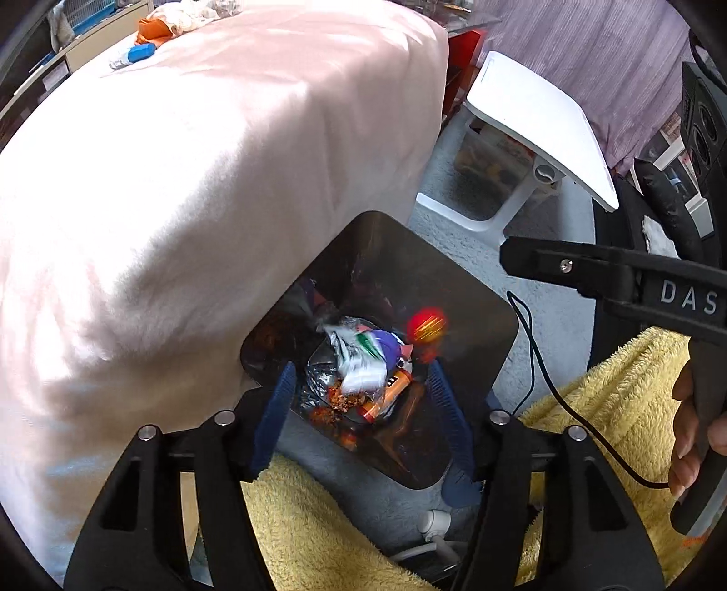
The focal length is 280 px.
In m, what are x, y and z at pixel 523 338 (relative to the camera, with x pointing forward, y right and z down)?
(0.500, 0.323, 0.093)

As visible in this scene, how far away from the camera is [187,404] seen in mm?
120

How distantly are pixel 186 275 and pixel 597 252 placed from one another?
142 millimetres

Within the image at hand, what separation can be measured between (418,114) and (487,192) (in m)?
0.50

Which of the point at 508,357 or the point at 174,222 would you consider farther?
the point at 508,357

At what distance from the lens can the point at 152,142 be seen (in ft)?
0.24

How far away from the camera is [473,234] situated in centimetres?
56.3

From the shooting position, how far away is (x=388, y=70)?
0.13m

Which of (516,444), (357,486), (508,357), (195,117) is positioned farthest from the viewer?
(508,357)

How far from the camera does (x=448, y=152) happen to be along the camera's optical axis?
2.160 ft

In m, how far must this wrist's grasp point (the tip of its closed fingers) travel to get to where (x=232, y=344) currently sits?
0.09

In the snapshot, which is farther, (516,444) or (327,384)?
(327,384)

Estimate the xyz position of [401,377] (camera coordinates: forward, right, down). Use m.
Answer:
(0.412, 0.057, 0.129)

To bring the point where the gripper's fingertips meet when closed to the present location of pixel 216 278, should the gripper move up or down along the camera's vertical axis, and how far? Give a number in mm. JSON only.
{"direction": "up", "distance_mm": 41}

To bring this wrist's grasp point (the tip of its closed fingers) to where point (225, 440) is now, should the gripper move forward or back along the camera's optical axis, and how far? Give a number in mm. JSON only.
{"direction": "back", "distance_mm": 67}

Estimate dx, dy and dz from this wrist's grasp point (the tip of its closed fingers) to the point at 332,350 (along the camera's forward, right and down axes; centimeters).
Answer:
(29.0, -4.8, 5.3)

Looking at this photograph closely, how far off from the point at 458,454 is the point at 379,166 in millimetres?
200

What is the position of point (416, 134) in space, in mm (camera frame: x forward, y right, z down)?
(225, 47, -145)

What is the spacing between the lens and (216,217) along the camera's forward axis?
0.09 meters

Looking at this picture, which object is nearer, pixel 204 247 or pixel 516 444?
pixel 516 444

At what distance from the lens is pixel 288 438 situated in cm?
38.0

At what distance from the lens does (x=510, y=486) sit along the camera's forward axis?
0.158ft

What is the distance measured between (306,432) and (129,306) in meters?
0.39

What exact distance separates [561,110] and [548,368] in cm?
62.3

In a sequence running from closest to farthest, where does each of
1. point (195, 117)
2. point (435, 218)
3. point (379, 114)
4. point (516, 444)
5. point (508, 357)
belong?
point (516, 444) < point (195, 117) < point (379, 114) < point (508, 357) < point (435, 218)

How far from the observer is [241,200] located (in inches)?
3.69

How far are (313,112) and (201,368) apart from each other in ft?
0.45
